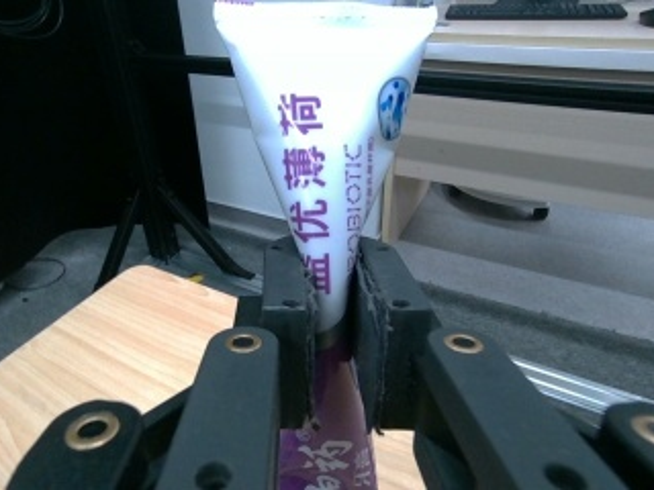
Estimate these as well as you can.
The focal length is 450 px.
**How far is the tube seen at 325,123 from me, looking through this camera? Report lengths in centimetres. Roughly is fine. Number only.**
8

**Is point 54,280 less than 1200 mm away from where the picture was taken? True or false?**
False

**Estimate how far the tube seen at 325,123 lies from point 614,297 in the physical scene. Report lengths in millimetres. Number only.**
1592

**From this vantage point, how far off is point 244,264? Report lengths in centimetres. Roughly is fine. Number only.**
159

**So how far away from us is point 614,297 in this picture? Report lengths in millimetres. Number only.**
1409

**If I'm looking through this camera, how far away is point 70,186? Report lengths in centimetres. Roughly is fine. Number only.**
147

